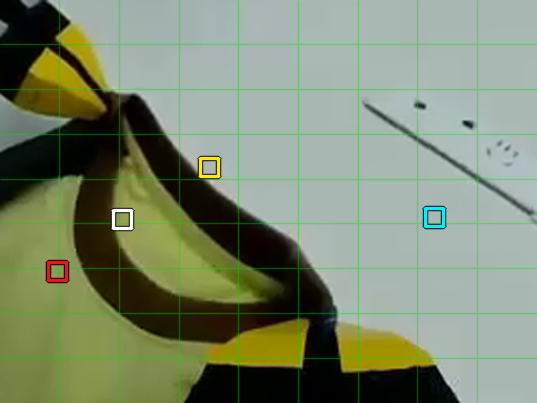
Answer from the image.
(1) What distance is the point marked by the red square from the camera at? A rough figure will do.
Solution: 156 mm
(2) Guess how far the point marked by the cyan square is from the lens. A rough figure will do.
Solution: 190 mm
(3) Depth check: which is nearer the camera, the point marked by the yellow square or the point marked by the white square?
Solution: the point marked by the white square
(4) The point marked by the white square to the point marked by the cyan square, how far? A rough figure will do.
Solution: 140 mm
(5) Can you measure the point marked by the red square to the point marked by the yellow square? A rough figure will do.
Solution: 91 mm
